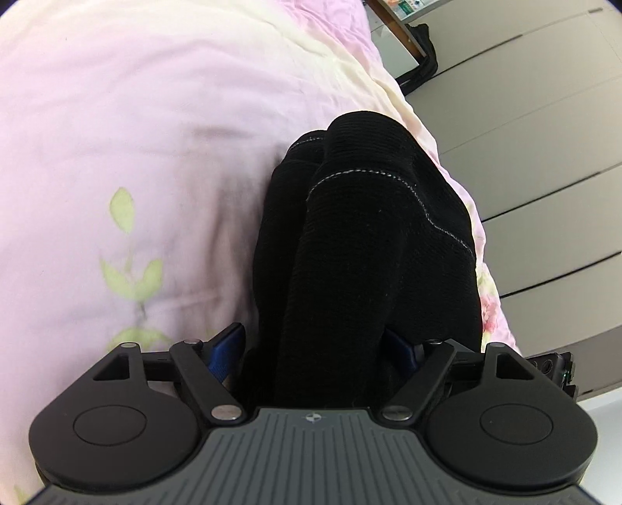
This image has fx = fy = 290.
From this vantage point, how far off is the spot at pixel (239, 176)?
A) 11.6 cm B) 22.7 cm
B) 22.7 cm
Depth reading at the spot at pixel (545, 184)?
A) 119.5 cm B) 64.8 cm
A) 119.5 cm
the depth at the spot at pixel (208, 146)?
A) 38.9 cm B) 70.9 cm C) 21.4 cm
C) 21.4 cm
